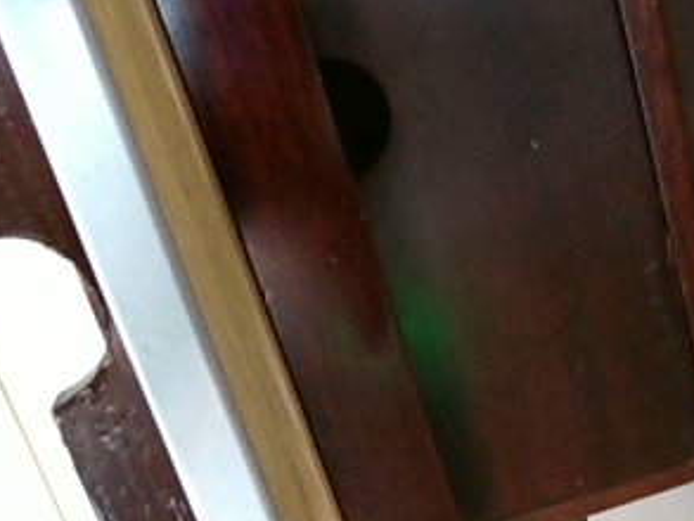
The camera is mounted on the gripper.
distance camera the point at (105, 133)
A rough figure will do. approximately 6in
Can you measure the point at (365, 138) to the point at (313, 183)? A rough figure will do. approximately 5in
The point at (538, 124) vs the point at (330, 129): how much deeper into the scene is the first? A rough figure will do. approximately 5in
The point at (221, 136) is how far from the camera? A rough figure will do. approximately 7in
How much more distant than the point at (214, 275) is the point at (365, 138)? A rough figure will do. approximately 6in
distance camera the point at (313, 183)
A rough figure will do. approximately 7in
